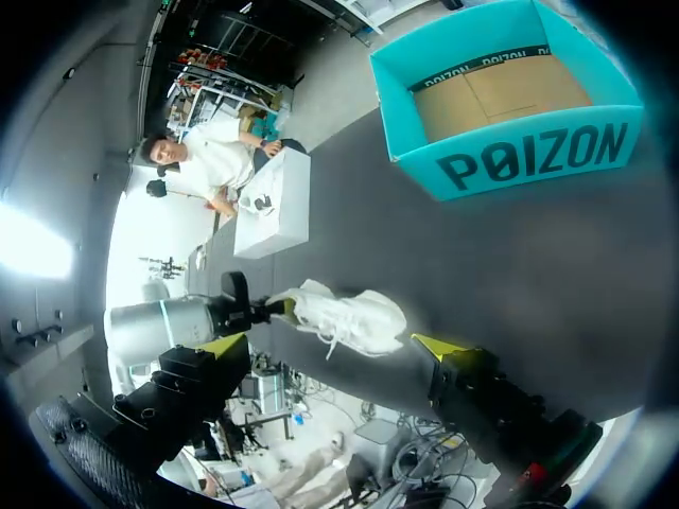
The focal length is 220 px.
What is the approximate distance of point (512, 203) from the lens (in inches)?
10.05

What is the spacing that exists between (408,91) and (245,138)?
1.133 m

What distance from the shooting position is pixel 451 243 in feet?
1.102

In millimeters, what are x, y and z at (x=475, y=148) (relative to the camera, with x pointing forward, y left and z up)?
(195, -163, 123)

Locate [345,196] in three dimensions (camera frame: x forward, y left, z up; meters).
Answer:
(0.542, -0.032, 0.149)

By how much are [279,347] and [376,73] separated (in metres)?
0.793

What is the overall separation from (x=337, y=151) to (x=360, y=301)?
435 millimetres

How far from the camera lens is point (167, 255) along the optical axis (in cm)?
386.3

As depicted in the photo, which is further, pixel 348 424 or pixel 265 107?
pixel 265 107

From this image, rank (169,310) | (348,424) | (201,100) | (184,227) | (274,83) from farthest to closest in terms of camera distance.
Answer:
1. (184,227)
2. (274,83)
3. (201,100)
4. (348,424)
5. (169,310)

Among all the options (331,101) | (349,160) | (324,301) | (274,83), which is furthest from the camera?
(274,83)

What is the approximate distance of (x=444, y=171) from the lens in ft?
0.842

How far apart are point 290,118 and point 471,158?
10.444 feet

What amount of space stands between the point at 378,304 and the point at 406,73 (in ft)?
1.572

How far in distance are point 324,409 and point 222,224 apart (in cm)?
455.1

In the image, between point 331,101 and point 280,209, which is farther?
point 331,101

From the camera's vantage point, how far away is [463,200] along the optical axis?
32.3 centimetres

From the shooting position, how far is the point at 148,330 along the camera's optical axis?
232mm

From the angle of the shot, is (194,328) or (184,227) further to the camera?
(184,227)

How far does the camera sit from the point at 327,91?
2118 mm

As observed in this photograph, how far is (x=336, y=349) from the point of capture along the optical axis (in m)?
0.505

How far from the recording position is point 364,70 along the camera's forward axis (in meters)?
1.696

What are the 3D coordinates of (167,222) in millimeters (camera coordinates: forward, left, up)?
(3897, 3608, 761)
